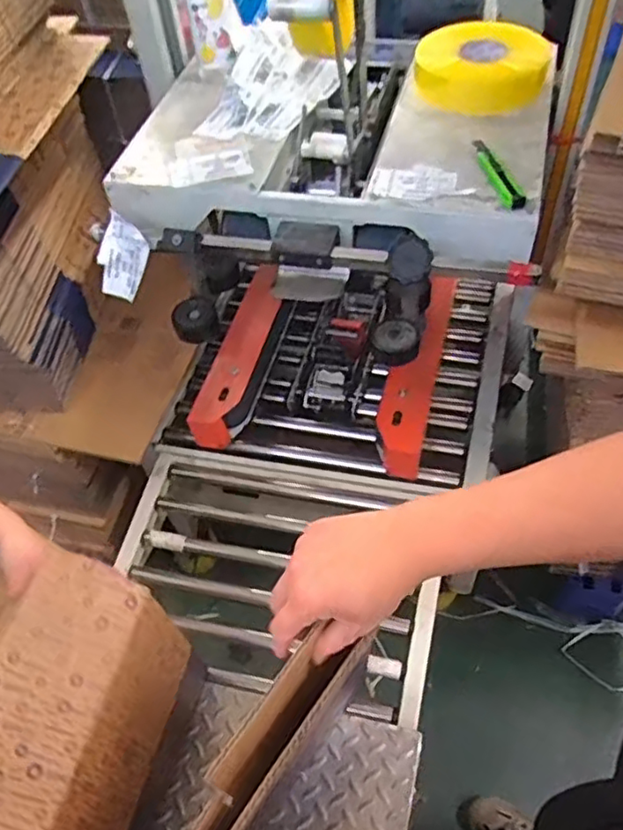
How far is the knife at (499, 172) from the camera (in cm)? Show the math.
Edge pixels: (474, 141), (520, 210)
True size across the line of sight ~ 12.2 cm
Apparent size = sqrt((520 - 474)**2 + (210 - 141)**2) = 83 px
Focal length ~ 640 px
Depth = focal length * true size / apparent size = 640 * 12.2 / 83 = 94.1 cm
